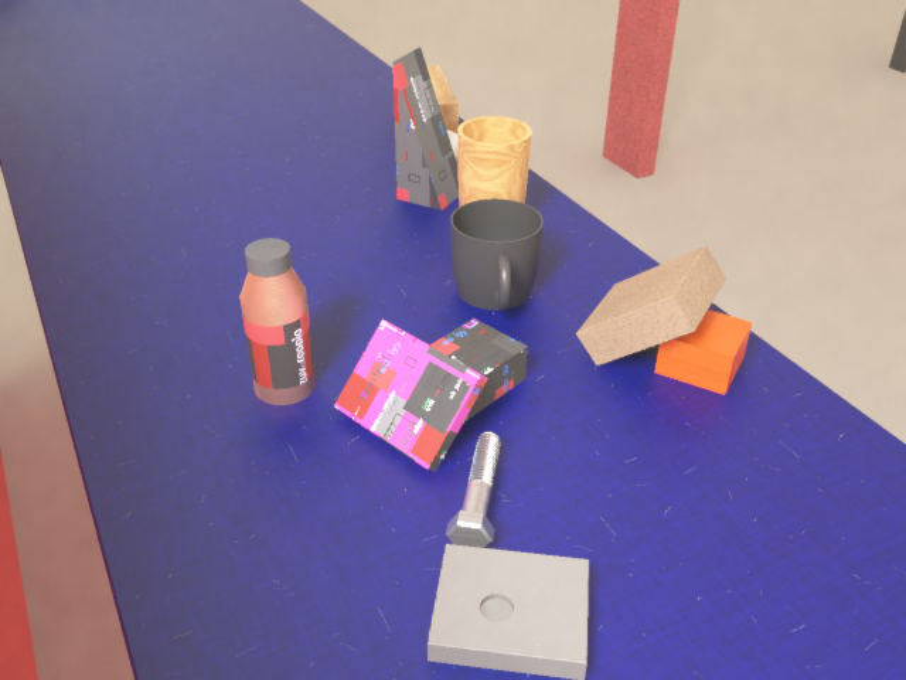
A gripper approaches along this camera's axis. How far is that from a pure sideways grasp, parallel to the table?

36 deg.

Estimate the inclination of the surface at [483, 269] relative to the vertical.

3 deg.

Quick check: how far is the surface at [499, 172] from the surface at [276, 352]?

11 inches.

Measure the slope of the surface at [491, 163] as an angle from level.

89 deg.

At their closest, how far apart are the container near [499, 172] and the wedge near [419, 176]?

1 inch.

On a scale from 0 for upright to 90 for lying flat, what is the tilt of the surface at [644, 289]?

50 deg.

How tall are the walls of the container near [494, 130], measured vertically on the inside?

4 inches.

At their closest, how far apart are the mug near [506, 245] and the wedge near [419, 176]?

5 inches.

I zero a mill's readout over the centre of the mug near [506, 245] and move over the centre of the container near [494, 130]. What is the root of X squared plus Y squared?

4 inches.

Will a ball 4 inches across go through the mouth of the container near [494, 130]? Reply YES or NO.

NO.

